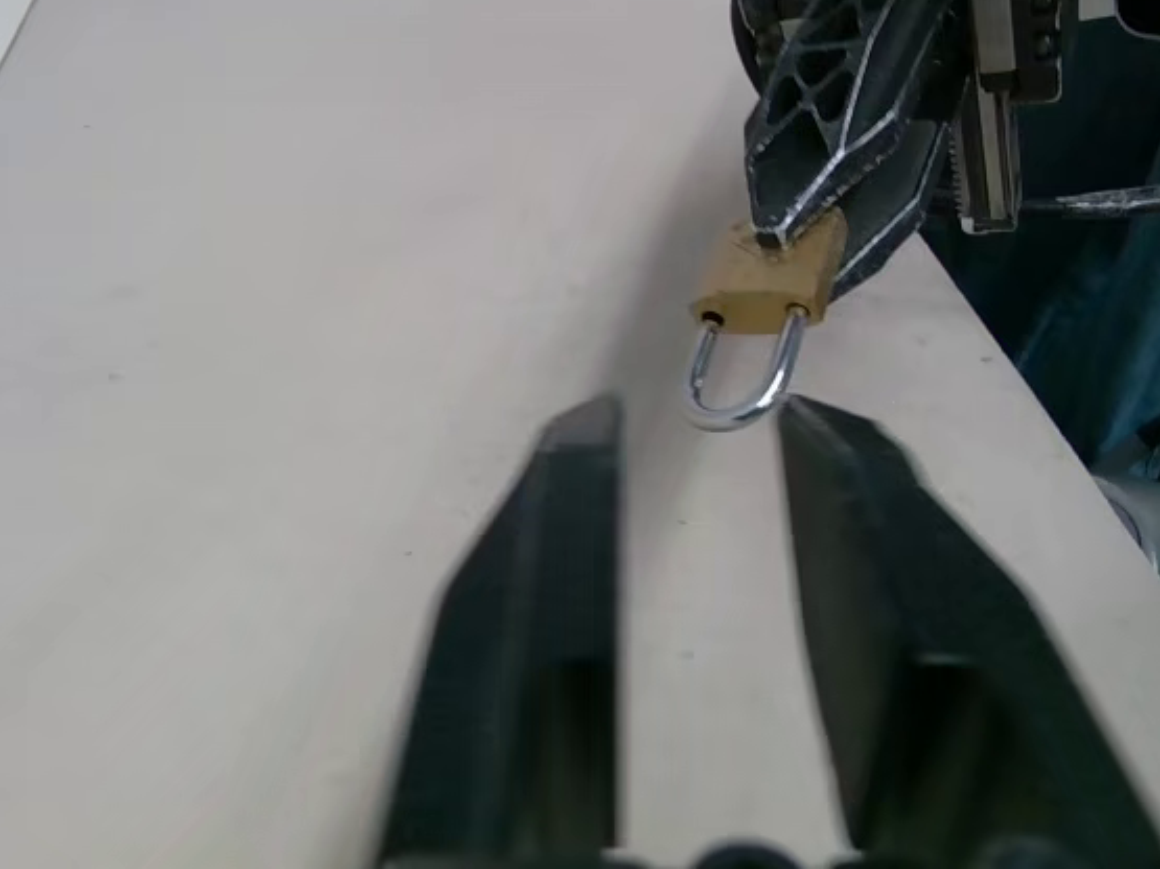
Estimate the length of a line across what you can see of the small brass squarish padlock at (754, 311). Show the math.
Real size ≈ 1.7 cm
Opposite edges: (702, 287), (801, 333)
Size in the image = √((801 - 702)² + (333 - 287)²) = 109 px
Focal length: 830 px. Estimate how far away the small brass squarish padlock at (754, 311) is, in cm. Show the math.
Depth = focal length × real size / size in the image = 830 × 1.7 / 109 = 12.9 cm
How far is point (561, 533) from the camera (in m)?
0.070
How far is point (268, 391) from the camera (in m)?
0.247
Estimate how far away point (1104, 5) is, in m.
0.167
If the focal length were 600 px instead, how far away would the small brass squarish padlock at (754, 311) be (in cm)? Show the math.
Depth = focal length × real size / size in the image = 600 × 1.7 / 109 = 9.4 cm
